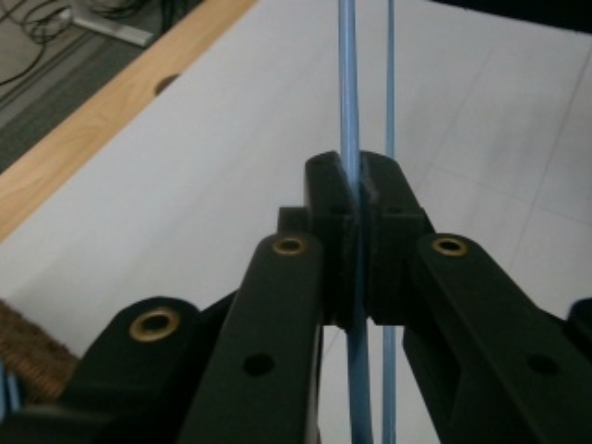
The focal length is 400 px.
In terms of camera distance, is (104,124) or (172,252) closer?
(172,252)

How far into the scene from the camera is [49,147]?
0.459 metres

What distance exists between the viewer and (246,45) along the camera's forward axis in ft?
1.577

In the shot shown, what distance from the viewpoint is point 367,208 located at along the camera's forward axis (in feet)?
0.300

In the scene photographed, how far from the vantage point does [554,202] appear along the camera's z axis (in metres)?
0.319

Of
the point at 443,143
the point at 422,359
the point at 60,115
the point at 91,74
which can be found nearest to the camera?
the point at 422,359

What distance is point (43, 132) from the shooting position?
4.799 feet

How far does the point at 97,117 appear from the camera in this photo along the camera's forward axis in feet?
1.565

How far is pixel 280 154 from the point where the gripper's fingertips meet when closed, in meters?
0.285

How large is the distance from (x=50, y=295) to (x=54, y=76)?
1640mm

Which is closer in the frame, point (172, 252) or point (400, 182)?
point (400, 182)

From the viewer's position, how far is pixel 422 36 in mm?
451

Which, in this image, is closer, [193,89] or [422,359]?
[422,359]

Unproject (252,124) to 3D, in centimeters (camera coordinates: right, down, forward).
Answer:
(-4.3, -9.8, 40.9)

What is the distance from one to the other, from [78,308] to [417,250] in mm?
319

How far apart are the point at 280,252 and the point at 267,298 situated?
0.046ft

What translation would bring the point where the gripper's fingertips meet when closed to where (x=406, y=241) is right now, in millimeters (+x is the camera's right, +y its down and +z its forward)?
(12, 9, -23)

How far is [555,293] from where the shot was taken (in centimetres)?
28.1

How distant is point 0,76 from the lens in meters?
1.671

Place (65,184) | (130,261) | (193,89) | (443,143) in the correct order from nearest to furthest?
(130,261) < (443,143) < (65,184) < (193,89)

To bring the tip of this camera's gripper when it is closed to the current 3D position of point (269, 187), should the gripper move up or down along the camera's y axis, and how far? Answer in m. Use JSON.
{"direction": "up", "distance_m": 0.026}

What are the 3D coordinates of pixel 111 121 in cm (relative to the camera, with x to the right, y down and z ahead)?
(-20.9, -11.5, 47.0)

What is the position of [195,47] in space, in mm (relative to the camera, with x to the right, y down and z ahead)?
(-130, -227, 527)

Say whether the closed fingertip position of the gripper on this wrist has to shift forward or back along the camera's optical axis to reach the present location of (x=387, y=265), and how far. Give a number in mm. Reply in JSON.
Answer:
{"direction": "back", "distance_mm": 21}

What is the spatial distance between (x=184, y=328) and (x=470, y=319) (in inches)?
1.73

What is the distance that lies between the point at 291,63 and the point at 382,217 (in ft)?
1.344

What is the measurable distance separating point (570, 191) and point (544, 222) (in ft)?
0.137
